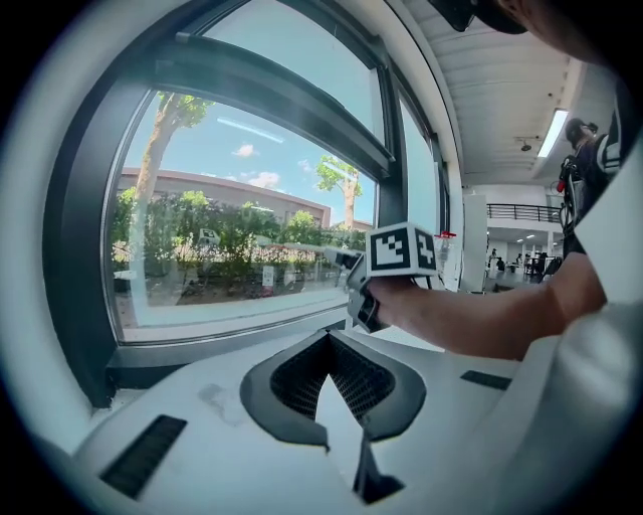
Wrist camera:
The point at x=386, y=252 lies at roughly 18.0cm from the camera.
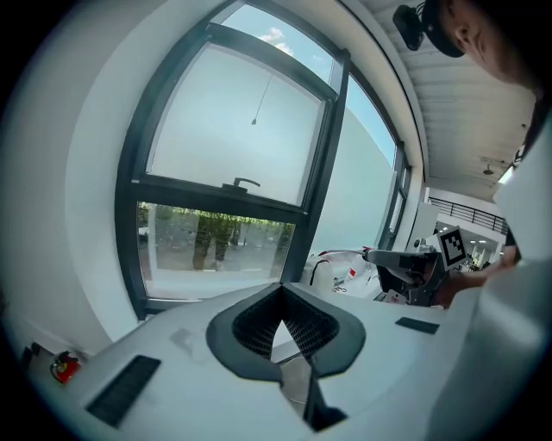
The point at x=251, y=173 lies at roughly 62.2cm from the camera.
